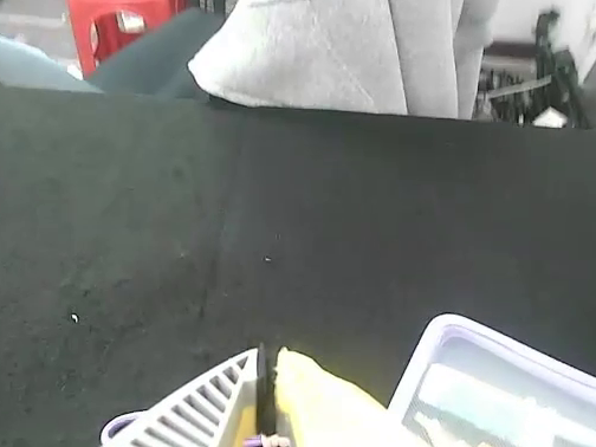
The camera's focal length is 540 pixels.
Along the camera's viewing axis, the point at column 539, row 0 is 1.49 metres out.
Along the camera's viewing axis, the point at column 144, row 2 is 1.34 metres out.
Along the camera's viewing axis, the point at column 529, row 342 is 0.38 metres out.
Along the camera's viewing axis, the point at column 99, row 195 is 0.44 metres out.
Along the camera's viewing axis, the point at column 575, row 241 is 0.44 metres out.
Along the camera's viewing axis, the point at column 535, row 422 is 0.36 metres out.
